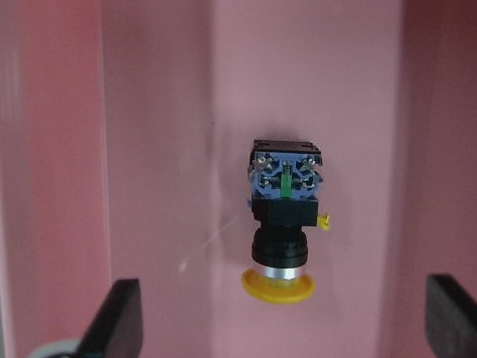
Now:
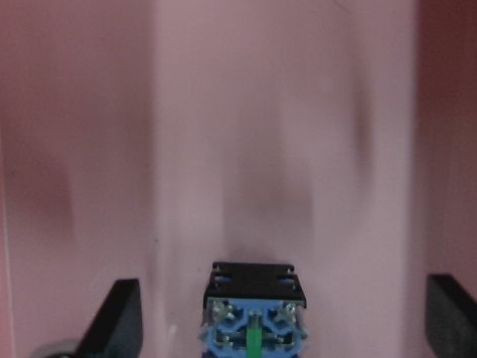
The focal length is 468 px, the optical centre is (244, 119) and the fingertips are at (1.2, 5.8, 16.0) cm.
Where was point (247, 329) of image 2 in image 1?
[281, 175]
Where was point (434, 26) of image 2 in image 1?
out of view
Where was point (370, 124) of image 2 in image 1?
[370, 40]
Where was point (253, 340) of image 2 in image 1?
[285, 182]
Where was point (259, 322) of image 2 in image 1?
[290, 170]
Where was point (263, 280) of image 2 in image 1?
[291, 146]
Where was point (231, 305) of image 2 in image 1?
[271, 157]
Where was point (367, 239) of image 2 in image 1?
[366, 125]
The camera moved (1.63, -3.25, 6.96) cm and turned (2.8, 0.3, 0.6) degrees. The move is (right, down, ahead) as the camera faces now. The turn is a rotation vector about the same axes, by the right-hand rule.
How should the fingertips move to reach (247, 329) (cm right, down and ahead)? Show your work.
In image 1: (281, 175)
Lens distortion: small
With the camera's turn undone = (281, 175) rotated by (-2.8, -0.3, -0.6) degrees = (279, 198)
Shift in y = 198 − 329 = -131 px
Pixels from centre = 198 − 119 = 79 px
Depth = (focal length × move down − pixels from centre × move ahead) ÷ shift = (468 × (-3.25) − 79 × 6.96) ÷ (-131) = (-1521 − 549.84) ÷ (-131) = -2070.84 ÷ (-131) = 15.8 cm
Right of the camera = (x − centre x) × depth ÷ focal length = (247 − 244) × 15.8 ÷ 468 = 0.1 cm
Down from the camera = (y − centre y) × depth ÷ focal length = (329 − 119) × 15.8 ÷ 468 = 7.1 cm
Offset = (right, down, depth) − fingertips = (0.1, 7.1, 15.8) − (1.2, 5.8, 16.0) = (-1.1, 1.3, -0.2) cm
Between the fingers? maybe
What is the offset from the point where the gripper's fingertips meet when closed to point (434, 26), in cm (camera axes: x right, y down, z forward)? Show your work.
In image 1: out of view, so can't triangulate
Depth by eye ≈ 17.4 cm
Right of the camera = (x − centre x) × depth ÷ focal length = (434 − 244) × 17.4 ÷ 468 = 7.1 cm
Down from the camera = (y − centre y) × depth ÷ focal length = (26 − 119) × 17.4 ÷ 468 = -3.5 cm
Offset = (right, down, depth) − fingertips = (7.1, -3.5, 17.4) − (1.2, 5.8, 16.0) = (5.9, -9.3, 1.4) cm
Between the fingers? no
